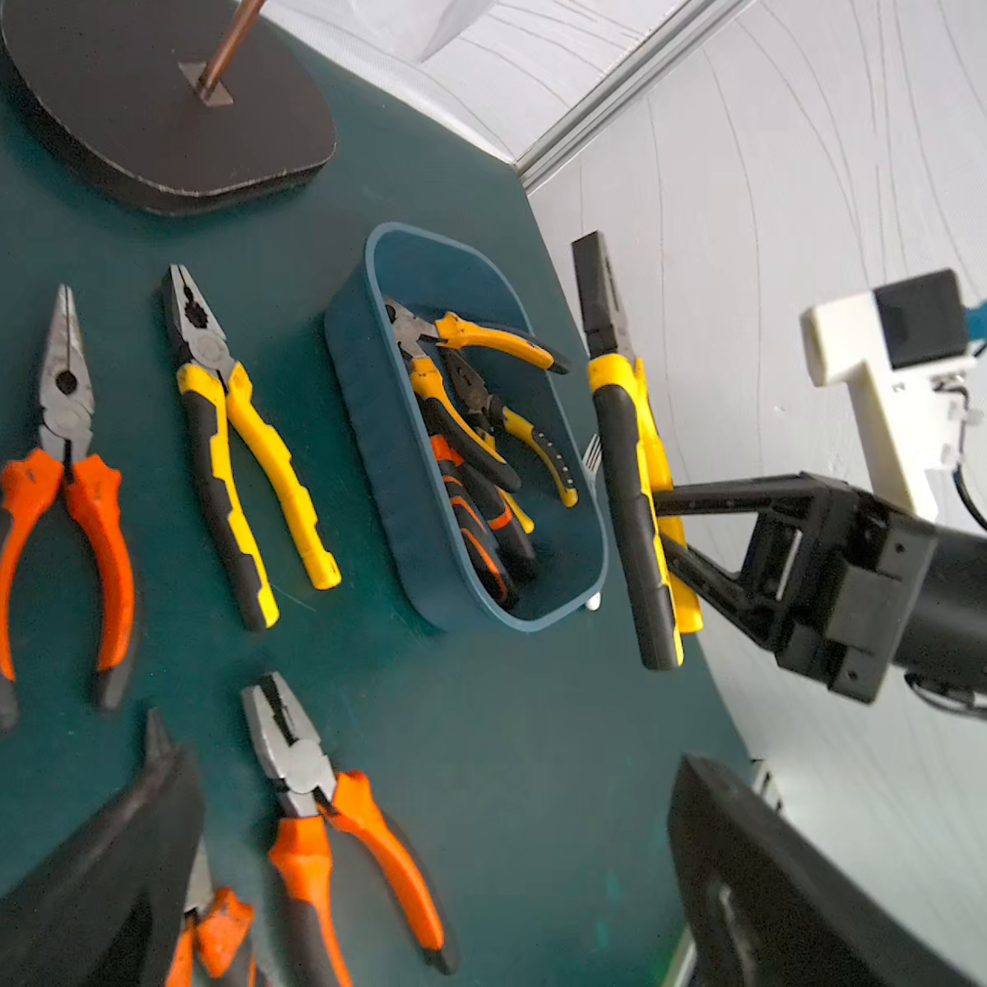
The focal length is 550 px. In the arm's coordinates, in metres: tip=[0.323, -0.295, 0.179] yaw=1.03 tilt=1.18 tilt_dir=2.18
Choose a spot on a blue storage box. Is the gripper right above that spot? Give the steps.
Blue storage box: pixel (385, 446)
Where the gripper would land: (108, 812)
Offset right in the picture ~ 0.089 m
Offset up in the picture ~ 0.172 m
Picture right, in the arm's axes = (cos(yaw), sin(yaw)) = (cos(1.03), sin(1.03)) = (0.515, 0.857)
Picture up, in the arm's axes = (-sin(yaw), cos(yaw)) = (-0.857, 0.515)
Move = offset right * picture right + offset up * picture up = 0.089 * (0.515, 0.857) + 0.172 * (-0.857, 0.515) = (-0.102, 0.165) m
Target = tip + move = (0.323, -0.295) + (-0.102, 0.165) = (0.221, -0.130) m
Length of the move = sqrt((-0.102)**2 + 0.165**2) = 0.194 m
Lined up (within 0.02 m)? 0.194 >= 0.02, so no
